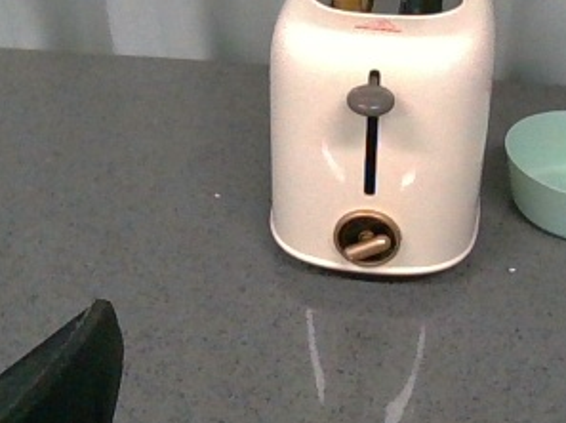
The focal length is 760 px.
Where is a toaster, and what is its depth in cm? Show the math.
Pixel: (382, 90)
Endpoints: (271, 105), (488, 105)
Size in pixels = 488 - 271 = 217 px
Actual size ~ 12.1 cm
Depth = focal length * actual size / size in pixels = 760 * 12.1 / 217 = 42.4 cm
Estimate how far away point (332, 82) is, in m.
0.400
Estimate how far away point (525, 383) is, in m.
0.412
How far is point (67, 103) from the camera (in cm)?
68.3
